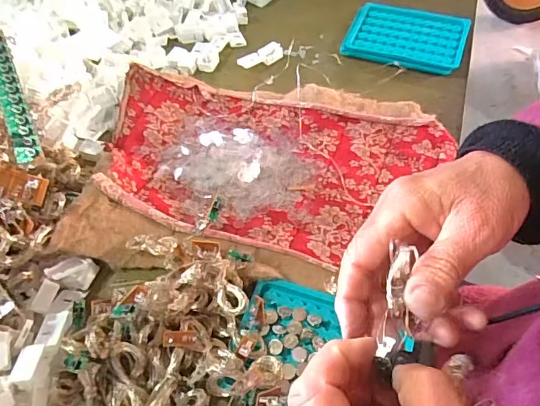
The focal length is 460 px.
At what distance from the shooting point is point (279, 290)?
1.213 feet

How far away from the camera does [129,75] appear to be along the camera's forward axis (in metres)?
0.495

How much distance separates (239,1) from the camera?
59.6cm

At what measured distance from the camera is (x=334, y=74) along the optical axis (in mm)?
529

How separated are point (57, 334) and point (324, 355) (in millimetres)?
211

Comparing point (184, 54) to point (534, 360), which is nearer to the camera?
point (534, 360)

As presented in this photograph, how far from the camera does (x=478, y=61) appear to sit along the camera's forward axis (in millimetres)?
1518

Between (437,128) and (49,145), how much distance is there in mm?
380

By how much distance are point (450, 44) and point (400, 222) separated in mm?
361

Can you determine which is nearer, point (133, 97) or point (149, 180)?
point (149, 180)

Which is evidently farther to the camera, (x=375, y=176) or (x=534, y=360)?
(x=375, y=176)

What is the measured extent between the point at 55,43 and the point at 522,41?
1572 mm

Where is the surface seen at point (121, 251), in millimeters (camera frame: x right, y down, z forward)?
(-123, 41, 393)

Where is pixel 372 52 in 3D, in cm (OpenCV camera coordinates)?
(11.8, -17.2, 52.5)

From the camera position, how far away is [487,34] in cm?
159.8

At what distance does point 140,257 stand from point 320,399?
24.5cm

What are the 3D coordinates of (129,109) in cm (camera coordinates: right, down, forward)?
(-14.2, -9.5, 49.0)

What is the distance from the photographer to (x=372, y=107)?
18.68 inches

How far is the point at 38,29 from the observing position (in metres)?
0.542

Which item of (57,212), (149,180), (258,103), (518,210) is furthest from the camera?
(258,103)

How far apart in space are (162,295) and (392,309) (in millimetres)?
169

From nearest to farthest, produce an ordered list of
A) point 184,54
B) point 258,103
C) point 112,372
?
point 112,372
point 258,103
point 184,54

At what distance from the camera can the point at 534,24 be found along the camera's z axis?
1.623 m
